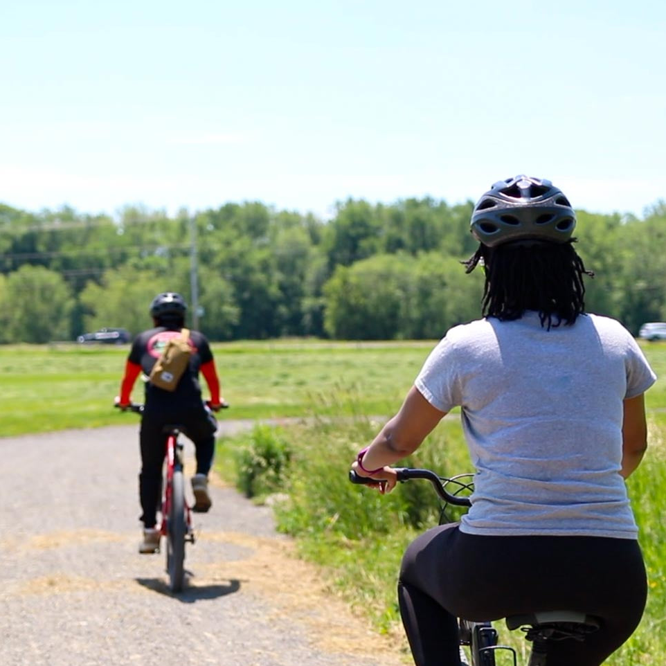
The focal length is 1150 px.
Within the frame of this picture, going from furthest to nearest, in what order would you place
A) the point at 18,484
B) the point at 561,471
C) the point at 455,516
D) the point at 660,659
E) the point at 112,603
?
the point at 18,484
the point at 455,516
the point at 112,603
the point at 660,659
the point at 561,471

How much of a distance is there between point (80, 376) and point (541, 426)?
174 feet

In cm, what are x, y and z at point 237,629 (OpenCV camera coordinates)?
(-55, 169, 656)

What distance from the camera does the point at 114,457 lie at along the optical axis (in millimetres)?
18077

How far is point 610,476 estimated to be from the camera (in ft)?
9.58

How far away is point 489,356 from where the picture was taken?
295 cm

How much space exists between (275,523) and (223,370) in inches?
1803

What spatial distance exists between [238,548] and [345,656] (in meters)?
3.61

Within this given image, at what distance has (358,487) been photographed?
9.55m

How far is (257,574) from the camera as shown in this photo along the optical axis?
836 cm

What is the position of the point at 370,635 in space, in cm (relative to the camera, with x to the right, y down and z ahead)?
(21, 168, 642)

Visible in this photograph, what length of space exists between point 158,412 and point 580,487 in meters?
5.51

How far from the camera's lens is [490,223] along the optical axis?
3106 mm

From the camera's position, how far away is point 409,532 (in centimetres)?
896

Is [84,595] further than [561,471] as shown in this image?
Yes

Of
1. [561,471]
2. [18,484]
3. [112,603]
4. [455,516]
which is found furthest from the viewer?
[18,484]

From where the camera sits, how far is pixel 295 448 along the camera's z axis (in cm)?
1279

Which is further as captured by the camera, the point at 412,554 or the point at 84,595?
the point at 84,595

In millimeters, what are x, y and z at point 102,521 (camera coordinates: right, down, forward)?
(-2198, 1797, 10978)

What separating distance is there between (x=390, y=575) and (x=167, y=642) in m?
1.85

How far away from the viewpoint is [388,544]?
869 cm

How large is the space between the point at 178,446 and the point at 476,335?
551cm

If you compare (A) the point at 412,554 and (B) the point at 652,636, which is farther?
(B) the point at 652,636
